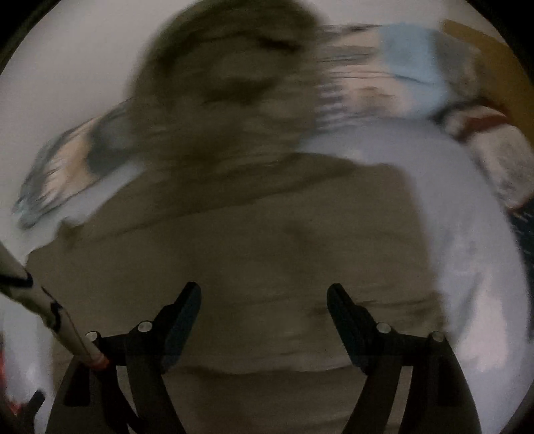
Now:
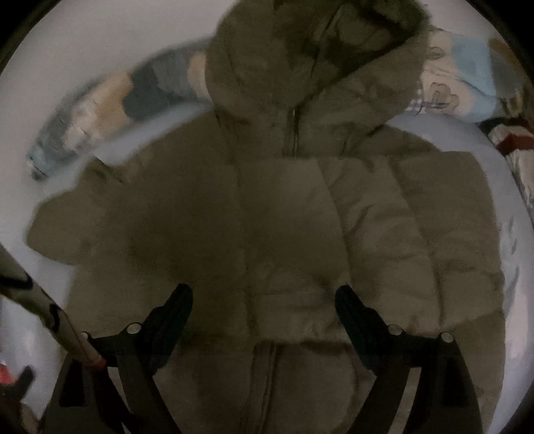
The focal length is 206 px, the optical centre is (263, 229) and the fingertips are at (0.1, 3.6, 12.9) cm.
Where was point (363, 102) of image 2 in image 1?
[262, 140]
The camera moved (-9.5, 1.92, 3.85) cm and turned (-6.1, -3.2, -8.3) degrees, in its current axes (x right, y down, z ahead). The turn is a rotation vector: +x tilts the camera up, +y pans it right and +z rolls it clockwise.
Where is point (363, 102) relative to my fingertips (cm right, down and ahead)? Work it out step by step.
Same point in image 1: (262, 140)
Lens distortion: too large to triangulate
Estimated depth ≈ 20.1 cm
Right of the camera ≈ 12.6 cm
Down from the camera ≈ -16.0 cm
From the fingertips = (right, down, depth) - fingertips = (12.6, -16.0, 20.1) - (0.1, 3.6, 12.9) = (12.5, -19.6, 7.2) cm
If I closed now, would that point be between the fingertips? no
